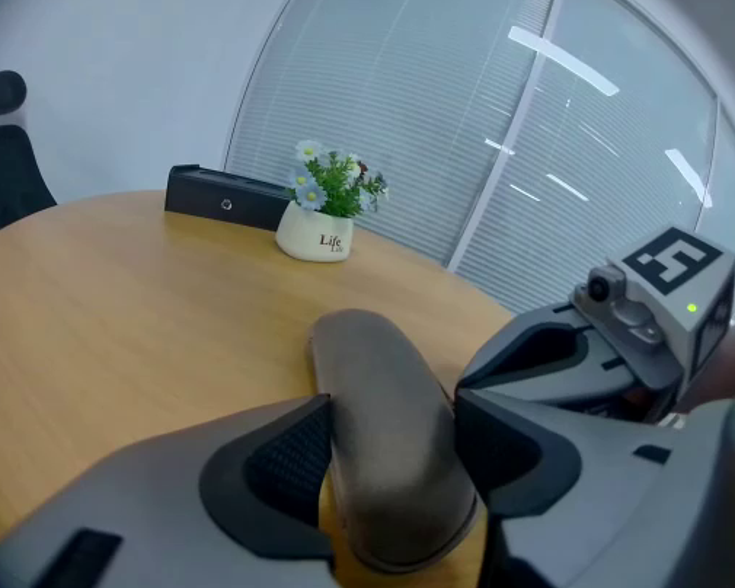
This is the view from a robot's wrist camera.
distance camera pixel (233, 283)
231 millimeters or so.
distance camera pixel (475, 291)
550 millimeters or so.
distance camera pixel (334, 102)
688 millimeters or so.
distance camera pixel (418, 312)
321 millimeters or so.
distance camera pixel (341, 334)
120 millimeters or so.
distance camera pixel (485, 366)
127 millimeters or so.
